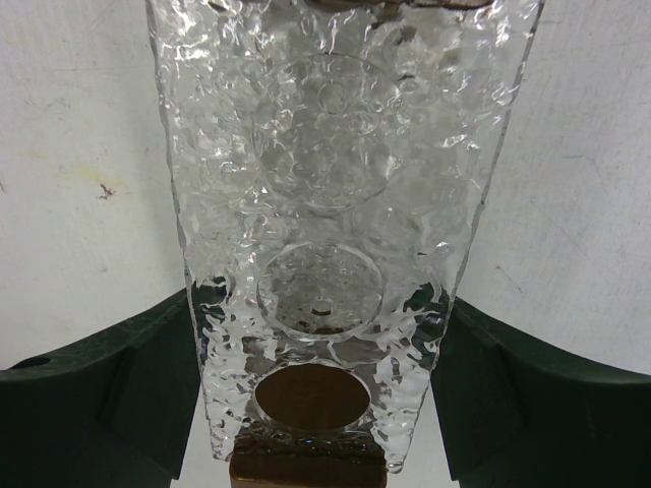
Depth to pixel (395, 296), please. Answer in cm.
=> 10.5 cm
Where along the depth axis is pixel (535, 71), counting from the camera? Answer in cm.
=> 14.4 cm
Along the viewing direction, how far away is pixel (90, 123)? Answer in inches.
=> 6.5 in
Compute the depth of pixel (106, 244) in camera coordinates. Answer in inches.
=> 7.8 in
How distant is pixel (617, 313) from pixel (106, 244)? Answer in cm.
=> 25.7 cm
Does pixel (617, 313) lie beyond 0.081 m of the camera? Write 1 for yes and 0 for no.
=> 1
